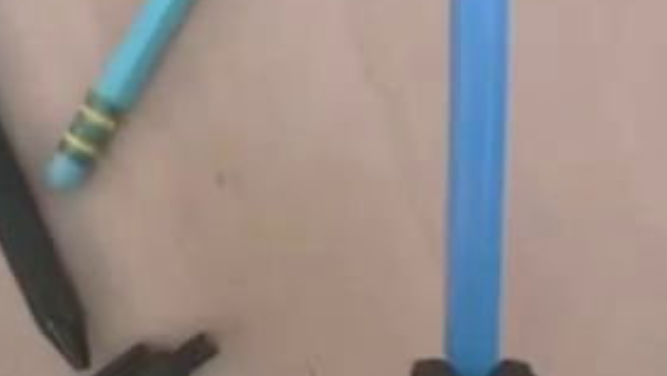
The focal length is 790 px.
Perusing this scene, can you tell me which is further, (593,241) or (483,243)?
(593,241)

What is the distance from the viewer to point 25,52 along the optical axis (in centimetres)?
17.5

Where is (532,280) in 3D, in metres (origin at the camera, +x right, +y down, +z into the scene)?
(0.045, 0.021, 0.175)

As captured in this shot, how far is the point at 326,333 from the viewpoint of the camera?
0.573 ft

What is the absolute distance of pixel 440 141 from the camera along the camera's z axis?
17.6 centimetres

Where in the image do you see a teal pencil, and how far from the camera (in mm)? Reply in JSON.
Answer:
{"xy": [163, 8], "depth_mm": 171}

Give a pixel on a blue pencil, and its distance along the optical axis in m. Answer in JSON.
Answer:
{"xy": [474, 117], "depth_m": 0.099}

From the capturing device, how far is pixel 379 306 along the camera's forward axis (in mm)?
175

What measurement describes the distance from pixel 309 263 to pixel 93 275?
0.047 metres

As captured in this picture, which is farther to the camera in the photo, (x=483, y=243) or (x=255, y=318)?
(x=255, y=318)

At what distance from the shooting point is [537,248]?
0.575 ft

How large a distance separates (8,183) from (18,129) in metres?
0.012

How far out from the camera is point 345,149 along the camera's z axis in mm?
175

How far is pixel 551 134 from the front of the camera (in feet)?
0.577

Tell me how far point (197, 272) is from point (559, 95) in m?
0.089

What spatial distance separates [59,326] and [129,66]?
56 millimetres

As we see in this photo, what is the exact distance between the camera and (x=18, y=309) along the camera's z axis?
17.4cm

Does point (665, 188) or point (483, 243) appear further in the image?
point (665, 188)

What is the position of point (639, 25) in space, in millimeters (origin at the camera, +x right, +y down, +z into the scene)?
(69, -36, 177)
